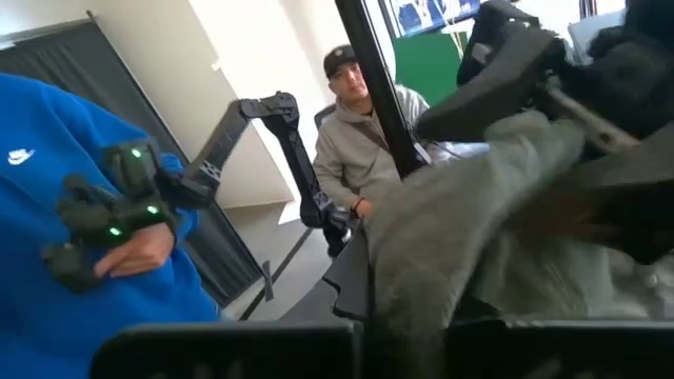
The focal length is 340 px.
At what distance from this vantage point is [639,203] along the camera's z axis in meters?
0.12

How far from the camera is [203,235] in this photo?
2.16 meters

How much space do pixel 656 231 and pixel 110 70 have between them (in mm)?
2178

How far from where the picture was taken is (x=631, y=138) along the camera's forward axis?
0.14m

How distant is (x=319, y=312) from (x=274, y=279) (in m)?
2.52

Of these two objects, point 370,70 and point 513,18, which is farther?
point 370,70

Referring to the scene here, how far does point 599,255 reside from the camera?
12.8 centimetres

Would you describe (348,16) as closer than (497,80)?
No

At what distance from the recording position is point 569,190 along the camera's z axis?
0.354ft

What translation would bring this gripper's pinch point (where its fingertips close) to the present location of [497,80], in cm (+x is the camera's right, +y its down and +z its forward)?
(6.0, -6.8, 4.4)

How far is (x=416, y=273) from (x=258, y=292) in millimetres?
2493

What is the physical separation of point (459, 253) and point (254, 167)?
10.738 ft

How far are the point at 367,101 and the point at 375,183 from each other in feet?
1.19

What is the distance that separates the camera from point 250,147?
121.73 inches

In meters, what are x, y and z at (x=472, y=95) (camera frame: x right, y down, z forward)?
(0.057, -0.041, 0.148)

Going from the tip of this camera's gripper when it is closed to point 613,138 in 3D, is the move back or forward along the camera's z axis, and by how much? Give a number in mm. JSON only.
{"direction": "forward", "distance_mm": 36}

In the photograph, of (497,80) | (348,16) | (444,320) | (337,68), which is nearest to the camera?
(444,320)

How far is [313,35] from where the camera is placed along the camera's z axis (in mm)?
2321

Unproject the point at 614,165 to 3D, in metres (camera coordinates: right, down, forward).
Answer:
(0.094, -0.008, 0.116)

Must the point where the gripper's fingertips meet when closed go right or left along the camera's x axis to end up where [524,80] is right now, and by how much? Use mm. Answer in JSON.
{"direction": "right", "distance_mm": 75}

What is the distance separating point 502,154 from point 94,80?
2.12 m

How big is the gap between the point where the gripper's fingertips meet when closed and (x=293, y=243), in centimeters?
272.3

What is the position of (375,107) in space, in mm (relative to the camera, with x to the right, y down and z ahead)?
(58, -138, 573)

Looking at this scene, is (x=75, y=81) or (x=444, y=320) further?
(x=75, y=81)

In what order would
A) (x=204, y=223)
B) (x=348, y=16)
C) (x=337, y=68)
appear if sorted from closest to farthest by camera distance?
(x=348, y=16)
(x=337, y=68)
(x=204, y=223)

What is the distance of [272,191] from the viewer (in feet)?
11.08

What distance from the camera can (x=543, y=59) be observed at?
0.16 metres
